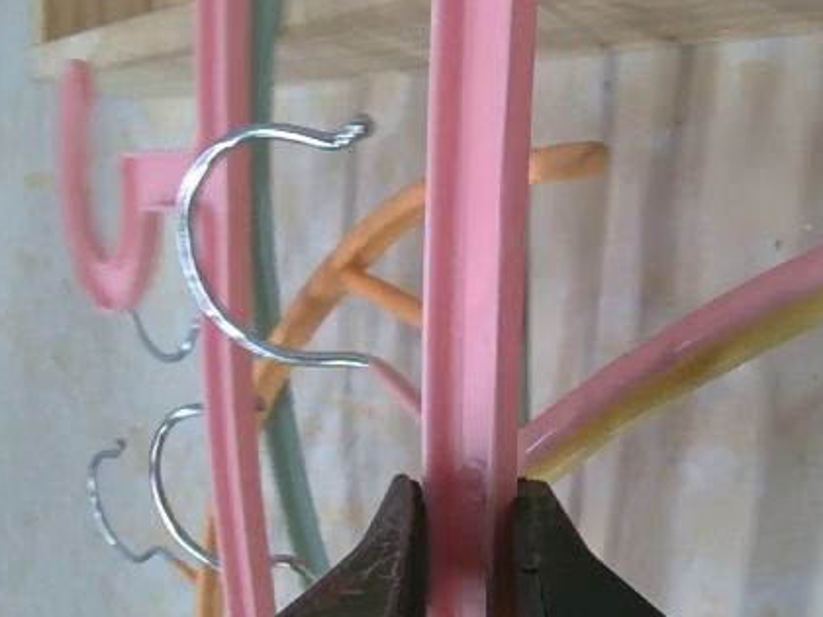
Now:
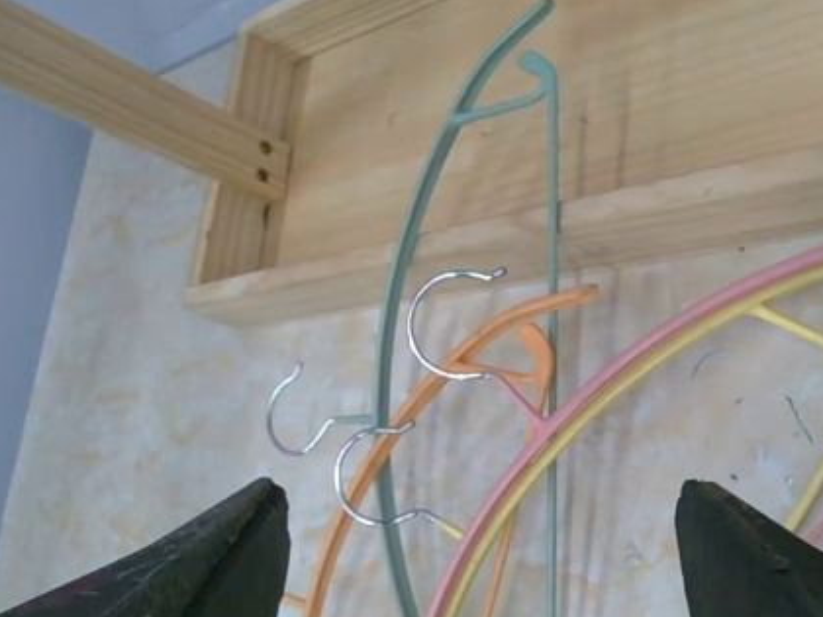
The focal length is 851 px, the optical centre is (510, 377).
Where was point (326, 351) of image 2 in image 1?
hidden
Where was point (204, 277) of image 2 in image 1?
[49, 29]
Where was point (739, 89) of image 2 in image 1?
out of view
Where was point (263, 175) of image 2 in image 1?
out of view
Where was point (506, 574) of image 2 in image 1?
hidden
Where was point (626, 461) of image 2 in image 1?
[678, 471]
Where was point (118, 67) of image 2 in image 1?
out of view
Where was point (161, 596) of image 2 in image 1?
on the gripper
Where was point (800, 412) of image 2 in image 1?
out of view
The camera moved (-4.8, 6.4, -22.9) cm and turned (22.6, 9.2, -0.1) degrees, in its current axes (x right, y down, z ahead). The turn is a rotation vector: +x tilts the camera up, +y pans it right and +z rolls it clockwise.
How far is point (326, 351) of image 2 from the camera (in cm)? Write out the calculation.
In image 1: hidden, so can't triangulate
Depth ≈ 57.5 cm
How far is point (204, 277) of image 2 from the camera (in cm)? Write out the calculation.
In image 1: (49, 29)
Lens distortion: small
Corrected for the turn = (49, 29) rotated by (-22.6, -9.2, 0.1) degrees = (-99, 366)
Shift in x = -99 - 204 = -303 px
Pixels from centre = -99 - 510 = -609 px
Depth = (focal length × move right - pixels from centre × move ahead) / shift = (851 × (-4.8) - (-609) × (-22.9)) / (-303) = (-4084.8 - 13946.1) / (-303) = -18030.9 / (-303) = 59.5 cm
